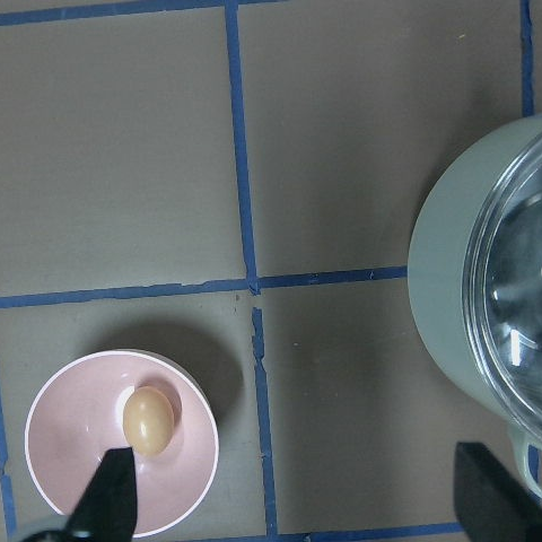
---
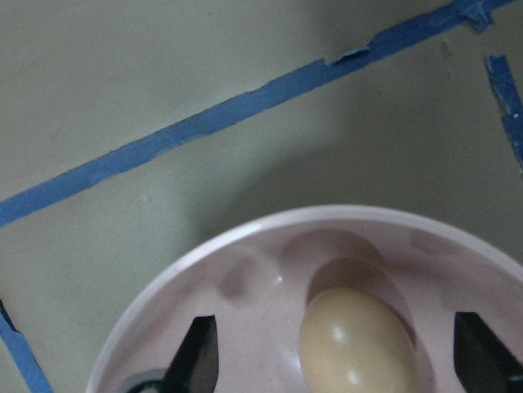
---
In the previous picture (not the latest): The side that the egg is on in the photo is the left.
